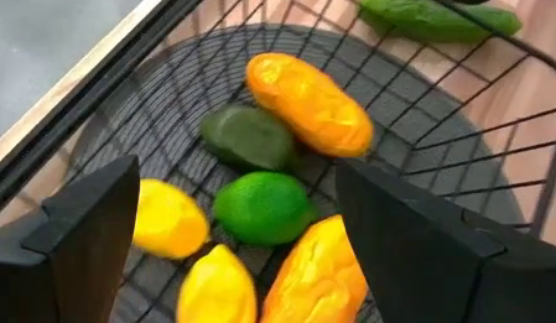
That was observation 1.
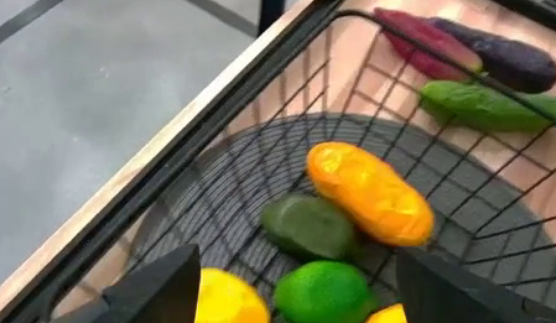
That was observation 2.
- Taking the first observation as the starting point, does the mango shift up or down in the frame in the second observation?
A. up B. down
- B. down
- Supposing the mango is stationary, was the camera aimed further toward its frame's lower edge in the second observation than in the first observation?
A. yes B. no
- B. no
